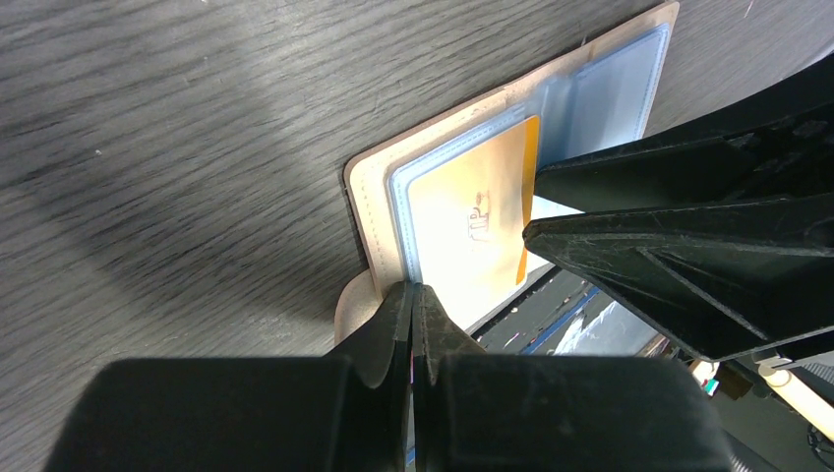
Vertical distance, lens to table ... 3 inches
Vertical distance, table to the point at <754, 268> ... 3 inches
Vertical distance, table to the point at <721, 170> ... 2 inches
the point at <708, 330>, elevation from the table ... 3 inches
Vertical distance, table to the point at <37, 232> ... 0 inches
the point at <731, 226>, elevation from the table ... 3 inches
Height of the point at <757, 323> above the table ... 3 inches
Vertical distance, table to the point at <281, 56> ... 0 inches
